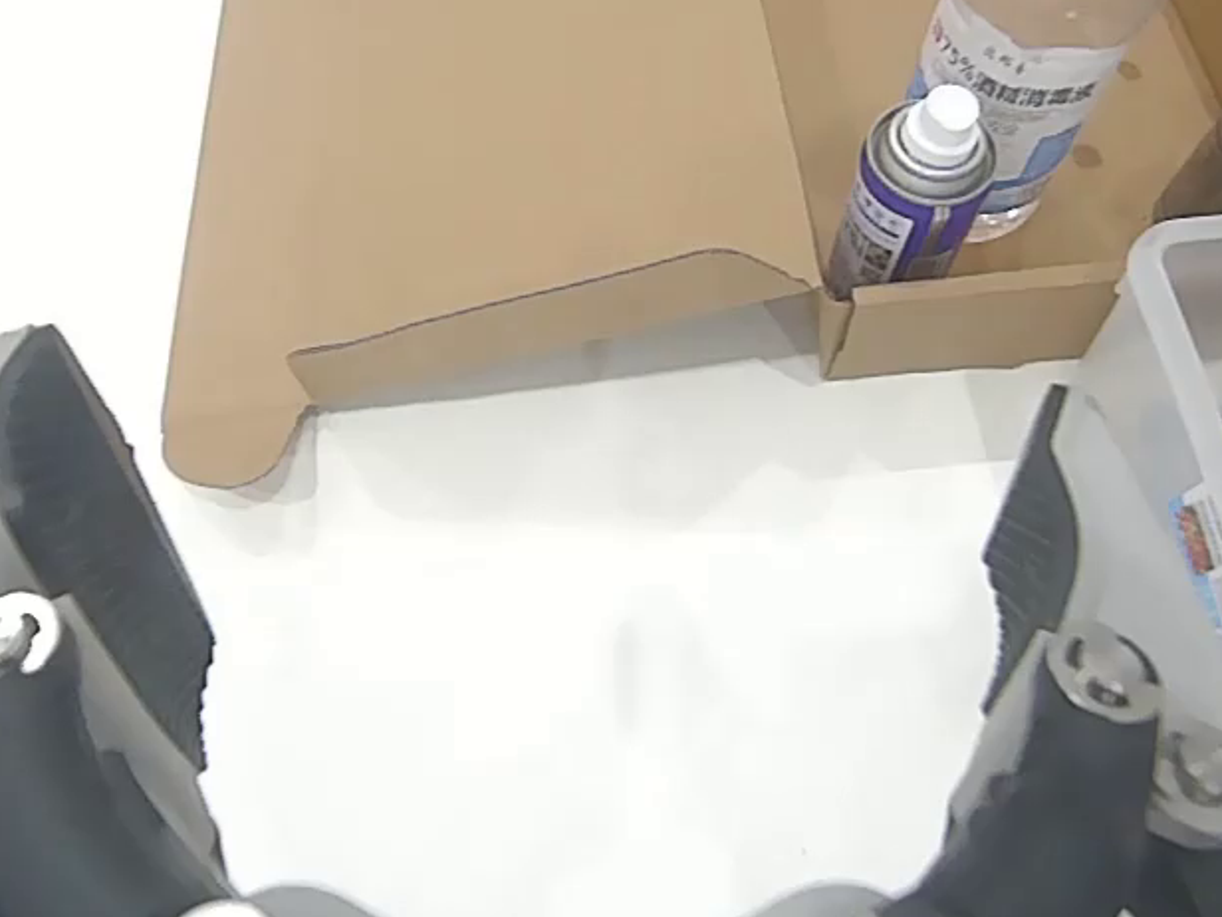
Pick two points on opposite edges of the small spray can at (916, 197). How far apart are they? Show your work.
Real size: about 4.1 cm
Opposite edges: (857, 179), (975, 215)
Apparent size = sqrt((975 - 857)^2 + (215 - 179)^2) = 123 px
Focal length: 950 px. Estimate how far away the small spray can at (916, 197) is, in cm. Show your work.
Depth = focal length * real size / apparent size = 950 * 4.1 / 123 = 31.7 cm
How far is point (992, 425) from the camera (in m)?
0.37
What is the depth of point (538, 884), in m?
0.31
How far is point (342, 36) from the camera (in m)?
0.47
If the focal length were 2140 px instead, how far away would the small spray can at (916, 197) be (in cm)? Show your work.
Depth = focal length * real size / apparent size = 2140 * 4.1 / 123 = 71.3 cm
